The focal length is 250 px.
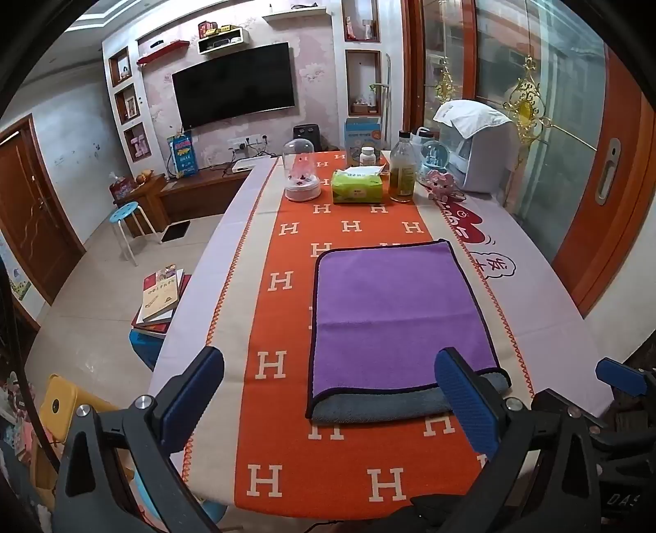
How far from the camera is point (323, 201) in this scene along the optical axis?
2.293 feet

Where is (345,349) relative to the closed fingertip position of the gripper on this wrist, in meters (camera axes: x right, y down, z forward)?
(0.029, 0.072, 0.238)

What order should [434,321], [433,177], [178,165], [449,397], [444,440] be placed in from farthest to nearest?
[178,165]
[433,177]
[434,321]
[444,440]
[449,397]

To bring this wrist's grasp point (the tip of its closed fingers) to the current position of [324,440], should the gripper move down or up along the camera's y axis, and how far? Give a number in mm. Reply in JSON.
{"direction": "down", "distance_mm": 175}

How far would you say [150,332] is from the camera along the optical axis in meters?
0.667

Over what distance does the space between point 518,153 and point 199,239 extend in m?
2.222

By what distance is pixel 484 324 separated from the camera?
37.2 centimetres

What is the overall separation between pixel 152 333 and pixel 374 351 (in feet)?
2.334

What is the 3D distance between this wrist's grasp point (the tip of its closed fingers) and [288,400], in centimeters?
23.9

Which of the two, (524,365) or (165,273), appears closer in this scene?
(524,365)

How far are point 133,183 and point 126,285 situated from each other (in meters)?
1.086

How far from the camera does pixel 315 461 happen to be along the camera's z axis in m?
0.257

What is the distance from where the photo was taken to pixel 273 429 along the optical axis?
0.948ft

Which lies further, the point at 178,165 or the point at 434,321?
the point at 178,165

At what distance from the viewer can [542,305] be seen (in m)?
0.389

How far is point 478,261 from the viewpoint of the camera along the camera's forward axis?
1.619 feet

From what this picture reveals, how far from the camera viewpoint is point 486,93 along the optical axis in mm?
612

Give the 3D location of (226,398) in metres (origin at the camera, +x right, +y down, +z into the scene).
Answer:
(-0.147, 0.178, 0.320)

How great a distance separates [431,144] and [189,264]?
1.791 meters

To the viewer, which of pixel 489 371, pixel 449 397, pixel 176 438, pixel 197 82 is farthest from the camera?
pixel 197 82

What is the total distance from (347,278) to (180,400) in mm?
413

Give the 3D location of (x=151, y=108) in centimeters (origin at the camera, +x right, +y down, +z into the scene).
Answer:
(-175.8, -169.8, 163.1)

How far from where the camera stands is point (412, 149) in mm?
580

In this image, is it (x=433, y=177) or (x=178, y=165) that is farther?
(x=178, y=165)

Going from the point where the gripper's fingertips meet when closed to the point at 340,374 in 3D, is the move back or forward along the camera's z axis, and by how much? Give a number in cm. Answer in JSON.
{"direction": "forward", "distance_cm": 21.0}

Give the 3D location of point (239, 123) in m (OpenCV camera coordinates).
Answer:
(-0.820, -1.447, 1.943)

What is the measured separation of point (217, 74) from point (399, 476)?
2.619 metres
